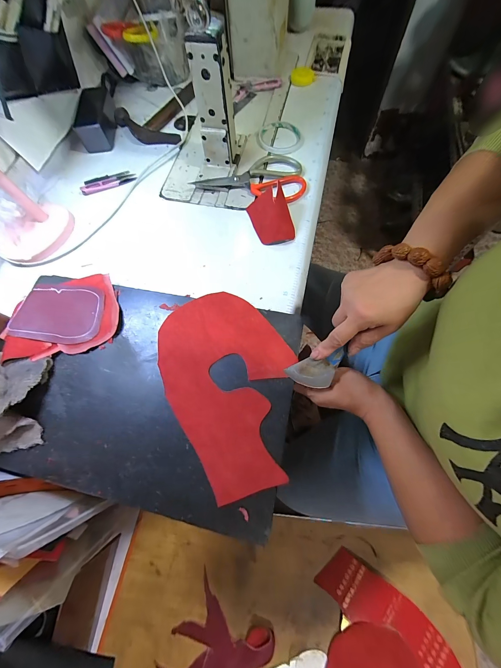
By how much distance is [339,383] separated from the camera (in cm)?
31.5

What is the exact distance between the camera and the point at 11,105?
0.434 m

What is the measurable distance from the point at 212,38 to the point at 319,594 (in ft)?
2.732

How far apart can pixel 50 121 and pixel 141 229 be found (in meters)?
0.317

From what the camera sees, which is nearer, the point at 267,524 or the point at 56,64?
the point at 267,524

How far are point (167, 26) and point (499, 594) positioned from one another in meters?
0.998

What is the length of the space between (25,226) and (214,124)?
362 mm

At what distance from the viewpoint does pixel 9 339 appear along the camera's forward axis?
0.334 m

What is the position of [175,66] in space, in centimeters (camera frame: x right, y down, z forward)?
(-16.7, -59.2, 55.7)

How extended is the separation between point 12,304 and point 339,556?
68.2cm

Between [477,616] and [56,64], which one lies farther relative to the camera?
[56,64]

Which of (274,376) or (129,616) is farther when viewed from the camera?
(129,616)

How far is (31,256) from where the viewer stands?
42.4cm

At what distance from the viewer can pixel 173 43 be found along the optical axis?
52.0cm

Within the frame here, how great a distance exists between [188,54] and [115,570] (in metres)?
0.750

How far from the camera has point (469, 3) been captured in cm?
72.8

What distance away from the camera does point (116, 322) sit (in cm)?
35.2

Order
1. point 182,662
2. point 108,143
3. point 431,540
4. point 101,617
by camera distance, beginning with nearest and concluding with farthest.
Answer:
1. point 431,540
2. point 101,617
3. point 182,662
4. point 108,143

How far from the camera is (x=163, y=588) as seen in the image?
467 millimetres

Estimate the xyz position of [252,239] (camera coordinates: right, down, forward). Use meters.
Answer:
(0.004, -0.160, 0.431)

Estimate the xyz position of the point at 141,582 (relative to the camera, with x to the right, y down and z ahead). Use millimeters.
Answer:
(-191, 437, 467)

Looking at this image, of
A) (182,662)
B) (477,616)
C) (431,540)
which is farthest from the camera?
(182,662)

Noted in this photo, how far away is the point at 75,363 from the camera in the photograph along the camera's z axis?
34.0 centimetres
